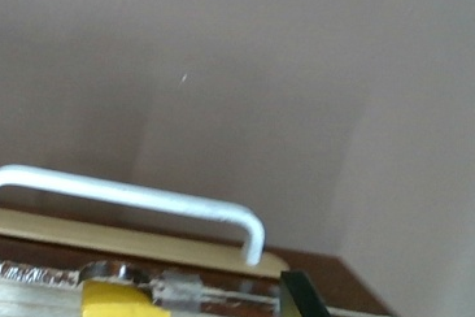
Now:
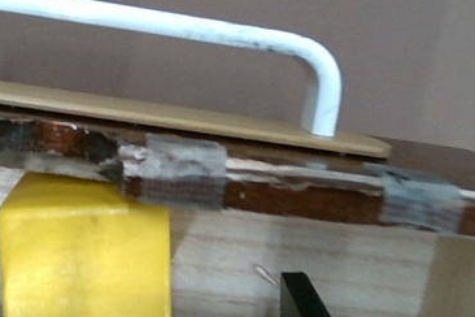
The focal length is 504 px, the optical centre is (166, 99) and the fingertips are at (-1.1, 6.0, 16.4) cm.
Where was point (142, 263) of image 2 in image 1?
out of view
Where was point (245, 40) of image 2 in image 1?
[214, 216]
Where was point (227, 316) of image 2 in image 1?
out of view
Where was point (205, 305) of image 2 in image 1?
out of view
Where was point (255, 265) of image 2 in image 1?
out of view
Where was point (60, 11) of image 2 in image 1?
[118, 196]
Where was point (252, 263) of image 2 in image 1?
out of view
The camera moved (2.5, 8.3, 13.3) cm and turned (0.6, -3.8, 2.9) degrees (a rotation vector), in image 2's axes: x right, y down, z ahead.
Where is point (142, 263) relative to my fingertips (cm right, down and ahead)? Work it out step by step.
Same point in image 1: out of view, so can't triangulate
Depth ≈ 13.6 cm
Right of the camera = (x - centre x) × depth / focal length = (142 - 166) × 13.6 / 504 = -0.6 cm
Down from the camera = (y - centre y) × depth / focal length = (263 - 99) × 13.6 / 504 = 4.4 cm
Offset = (right, down, depth) - fingertips = (-0.6, 4.4, 13.6) - (-1.1, 6.0, 16.4) = (0.5, -1.6, -2.8) cm
Between the fingers? no
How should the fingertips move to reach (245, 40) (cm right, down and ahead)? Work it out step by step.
Same point in image 1: (214, 216)
Lens distortion: small
Corrected for the turn = (214, 216) rotated by (-0.6, 3.8, -2.9) degrees = (254, 219)
Shift in y = 219 - 40 = 179 px
Pixels from centre = 219 - 99 = 120 px
Depth = (focal length × move down - pixels from centre × move ahead) / shift = (504 × 8.3 - 120 × 13.3) / 179 = (4183.2 - 1596) / 179 = 2587.2 / 179 = 14.5 cm
Right of the camera = (x - centre x) × depth / focal length = (245 - 166) × 14.5 / 504 = 2.3 cm
Down from the camera = (y - centre y) × depth / focal length = (40 - 99) × 14.5 / 504 = -1.7 cm
Offset = (right, down, depth) - fingertips = (2.3, -1.7, 14.5) - (-1.1, 6.0, 16.4) = (3.4, -7.7, -1.9) cm
Between the fingers? no
